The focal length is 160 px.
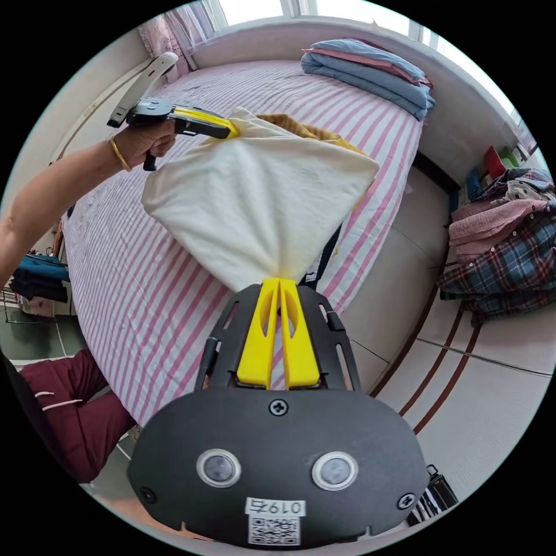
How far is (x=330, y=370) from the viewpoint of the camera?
60 mm

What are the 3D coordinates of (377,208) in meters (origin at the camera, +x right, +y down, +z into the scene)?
(0.186, -0.140, 0.256)

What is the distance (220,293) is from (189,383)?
0.210 metres

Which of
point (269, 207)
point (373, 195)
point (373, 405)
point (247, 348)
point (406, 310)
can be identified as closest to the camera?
point (373, 405)

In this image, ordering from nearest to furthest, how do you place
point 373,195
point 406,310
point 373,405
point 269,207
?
point 373,405, point 269,207, point 373,195, point 406,310

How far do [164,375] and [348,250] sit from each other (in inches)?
18.47

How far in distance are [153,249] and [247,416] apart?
420 millimetres

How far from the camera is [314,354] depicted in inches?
2.67

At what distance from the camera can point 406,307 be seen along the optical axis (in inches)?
33.53

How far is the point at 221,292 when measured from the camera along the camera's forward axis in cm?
27.5

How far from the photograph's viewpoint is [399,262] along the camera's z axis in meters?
0.893

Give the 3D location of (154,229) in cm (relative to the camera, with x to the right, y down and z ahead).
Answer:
(-31.3, -13.2, 32.1)

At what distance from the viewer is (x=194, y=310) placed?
0.917ft

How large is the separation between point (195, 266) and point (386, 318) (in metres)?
1.048

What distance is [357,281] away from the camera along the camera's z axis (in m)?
0.260

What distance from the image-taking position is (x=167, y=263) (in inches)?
11.87

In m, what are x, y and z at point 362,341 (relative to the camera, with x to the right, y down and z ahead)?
(0.501, 0.361, 0.866)

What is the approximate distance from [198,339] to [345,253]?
0.307 metres

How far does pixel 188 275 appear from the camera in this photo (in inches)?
11.35

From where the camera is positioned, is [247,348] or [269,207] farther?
[269,207]

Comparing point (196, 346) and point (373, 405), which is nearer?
point (373, 405)

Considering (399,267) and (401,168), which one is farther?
(399,267)

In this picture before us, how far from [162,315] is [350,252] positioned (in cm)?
39.6
